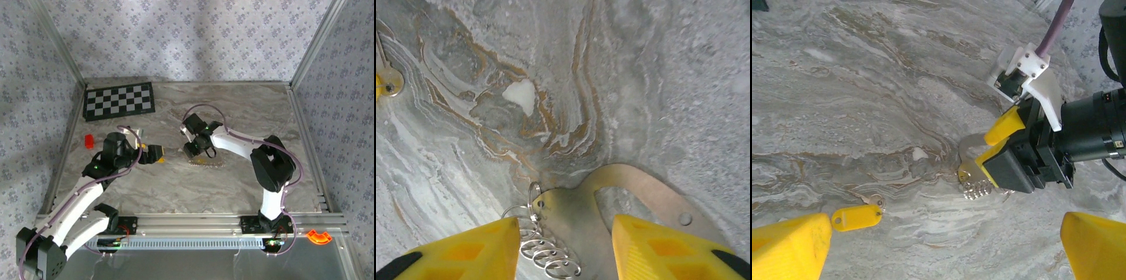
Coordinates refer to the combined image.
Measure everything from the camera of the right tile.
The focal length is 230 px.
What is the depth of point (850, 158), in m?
0.256
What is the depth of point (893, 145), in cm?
28.7
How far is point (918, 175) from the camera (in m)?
0.288
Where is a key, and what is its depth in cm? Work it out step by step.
Location: (858, 218)
Edges: (855, 206), (858, 229)
Apparent span = sqrt((858 - 855)**2 + (229 - 206)**2) = 23 px
Actual span ~ 2.2 cm
Depth = focal length * actual span / apparent span = 230 * 2.2 / 23 = 22.0 cm
